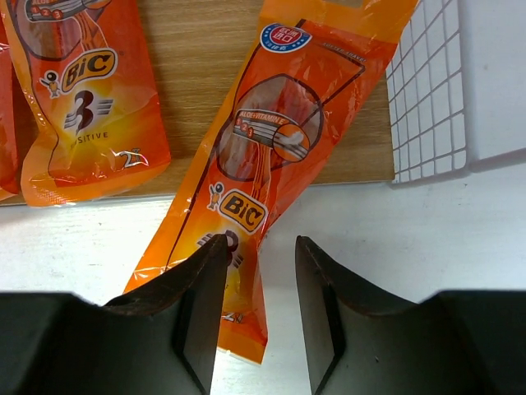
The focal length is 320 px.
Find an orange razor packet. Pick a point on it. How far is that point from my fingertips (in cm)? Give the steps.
Where the fingertips would meet: pixel (254, 237), depth ≈ 14.9 cm
Orange razor packet: pixel (79, 53), depth ≈ 15.7 cm
Ahead = object depth − fingertip depth = 15.7 − 14.9 = 0.8 cm
Right of the fingertips ≈ -8.7 cm
Down from the fingertips ≈ -8.9 cm
Total distance = √(ahead² + right² + down²) = √(0.8² + (-8.7)² + (-8.9)²) = 12.5 cm
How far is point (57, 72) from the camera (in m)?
0.159
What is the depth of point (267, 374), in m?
0.181
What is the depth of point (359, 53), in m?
0.125
